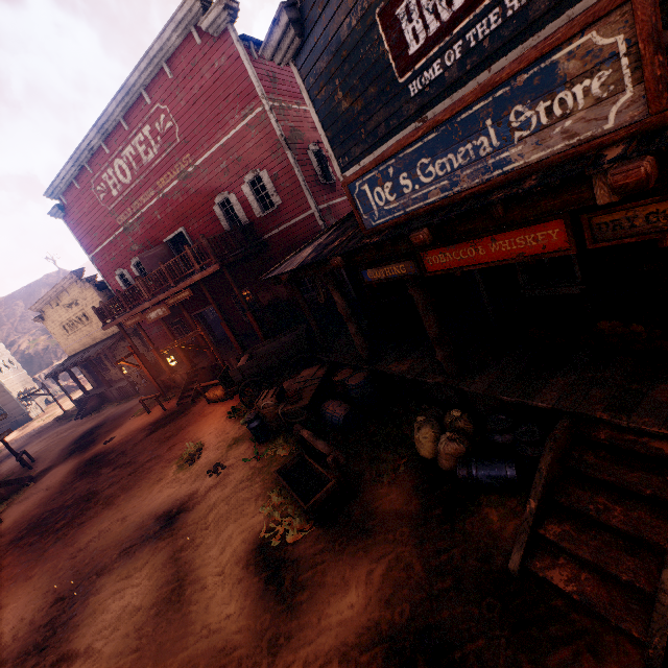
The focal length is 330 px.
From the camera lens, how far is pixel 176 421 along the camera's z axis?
45.7 feet

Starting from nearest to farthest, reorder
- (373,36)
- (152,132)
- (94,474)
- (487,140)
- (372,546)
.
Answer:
(487,140) < (372,546) < (373,36) < (94,474) < (152,132)

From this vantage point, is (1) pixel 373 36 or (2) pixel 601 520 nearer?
(2) pixel 601 520

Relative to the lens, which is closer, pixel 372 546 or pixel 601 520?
pixel 601 520

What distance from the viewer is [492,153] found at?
3.19 meters

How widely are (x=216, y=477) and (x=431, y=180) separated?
8231 millimetres

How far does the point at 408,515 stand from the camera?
5.02m

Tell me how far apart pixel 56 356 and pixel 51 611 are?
63.3m

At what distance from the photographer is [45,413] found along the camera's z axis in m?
35.6

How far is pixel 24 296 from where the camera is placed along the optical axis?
7038 cm

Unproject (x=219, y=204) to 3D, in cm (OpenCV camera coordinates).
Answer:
(-516, -586, 1507)

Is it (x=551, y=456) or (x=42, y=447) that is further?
(x=42, y=447)

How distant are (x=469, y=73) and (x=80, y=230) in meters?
23.0

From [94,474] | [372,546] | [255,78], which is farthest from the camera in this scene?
[94,474]

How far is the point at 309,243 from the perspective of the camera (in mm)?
8664

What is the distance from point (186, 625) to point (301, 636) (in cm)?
212

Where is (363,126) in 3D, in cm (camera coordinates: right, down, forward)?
(60, -416, 671)

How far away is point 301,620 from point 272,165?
45.1ft

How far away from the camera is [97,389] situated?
2662 cm

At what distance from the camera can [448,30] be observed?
15.4 feet

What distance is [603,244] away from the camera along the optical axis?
2.89 meters

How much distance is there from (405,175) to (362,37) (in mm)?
3570

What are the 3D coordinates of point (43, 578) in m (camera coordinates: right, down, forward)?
(-6.89, 5.80, 7.92)
